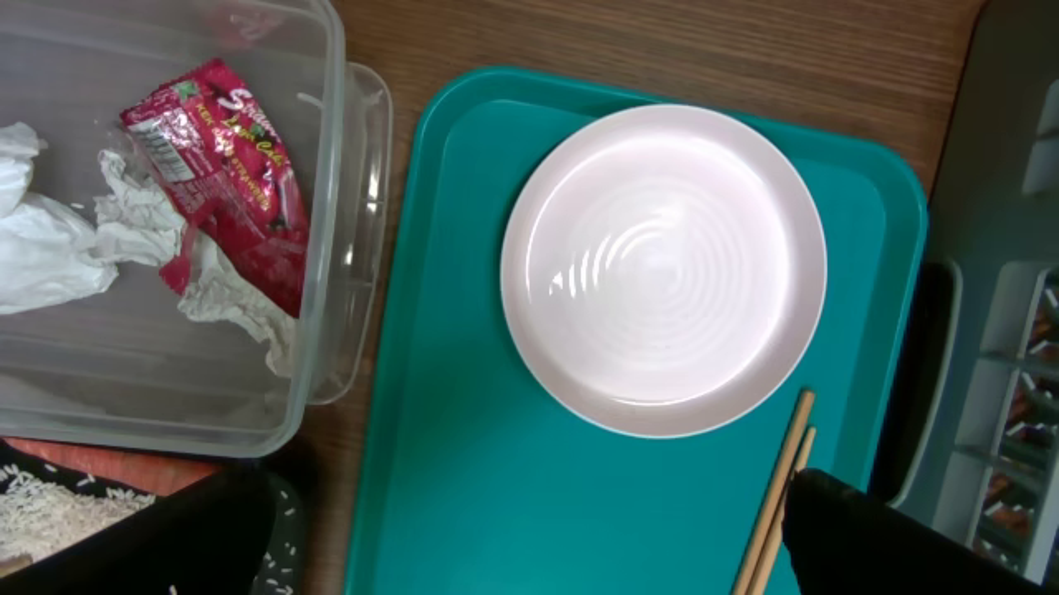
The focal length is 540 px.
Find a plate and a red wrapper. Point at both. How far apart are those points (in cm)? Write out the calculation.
Plate: pixel (664, 258), depth ≈ 31.6 cm
Red wrapper: pixel (201, 126), depth ≈ 27.0 cm
Offset across the image ≈ 25.3 cm
Depth offset = 31.6 − 27.0 = 4.6 cm
Distance = √(offset across the image² + depth offset²) = √(25.3² + 4.6²) = 25.7 cm
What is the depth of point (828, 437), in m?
0.34
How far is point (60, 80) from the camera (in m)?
0.28
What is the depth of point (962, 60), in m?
0.33
